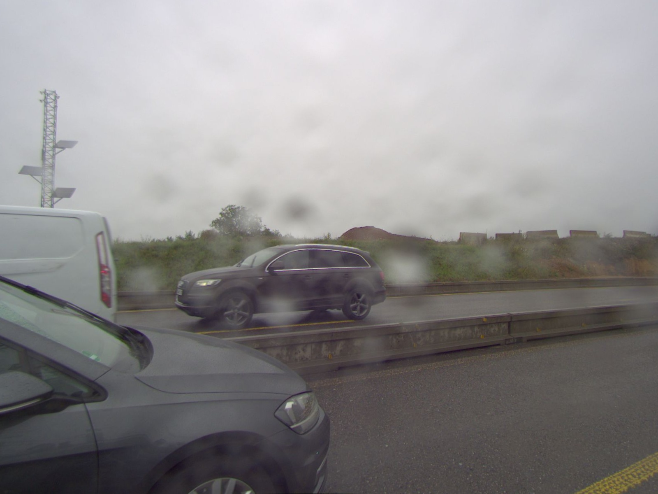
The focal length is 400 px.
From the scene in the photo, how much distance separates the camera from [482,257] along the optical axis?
29984 mm

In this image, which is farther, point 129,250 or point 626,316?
point 626,316

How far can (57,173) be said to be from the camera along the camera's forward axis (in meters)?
4.43

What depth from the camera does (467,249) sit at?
30711mm

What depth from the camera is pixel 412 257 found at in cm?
2690

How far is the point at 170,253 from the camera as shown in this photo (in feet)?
16.5

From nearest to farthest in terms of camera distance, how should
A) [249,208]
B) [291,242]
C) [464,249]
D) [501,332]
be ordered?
1. [501,332]
2. [291,242]
3. [464,249]
4. [249,208]

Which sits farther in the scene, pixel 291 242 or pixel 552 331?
pixel 291 242

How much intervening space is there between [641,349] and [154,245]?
836 centimetres

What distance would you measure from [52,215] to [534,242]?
132 ft

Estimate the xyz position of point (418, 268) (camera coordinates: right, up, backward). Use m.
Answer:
(5.53, -1.30, -25.51)

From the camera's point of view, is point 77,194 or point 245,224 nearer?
point 77,194

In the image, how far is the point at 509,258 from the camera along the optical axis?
3105 cm

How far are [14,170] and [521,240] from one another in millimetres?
37709

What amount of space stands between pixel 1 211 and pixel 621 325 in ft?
32.2

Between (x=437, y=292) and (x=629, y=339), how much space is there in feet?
25.8

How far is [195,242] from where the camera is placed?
5.26 meters

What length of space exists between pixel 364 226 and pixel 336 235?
19051 millimetres

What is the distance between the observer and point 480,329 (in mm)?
7024

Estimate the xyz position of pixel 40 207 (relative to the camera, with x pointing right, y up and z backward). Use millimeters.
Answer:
(-3216, 426, -4398)

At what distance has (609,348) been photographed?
775 centimetres

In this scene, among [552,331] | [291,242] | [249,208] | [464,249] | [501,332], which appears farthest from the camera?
[249,208]

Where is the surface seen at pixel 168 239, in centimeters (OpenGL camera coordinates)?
(-204, 9, -508)
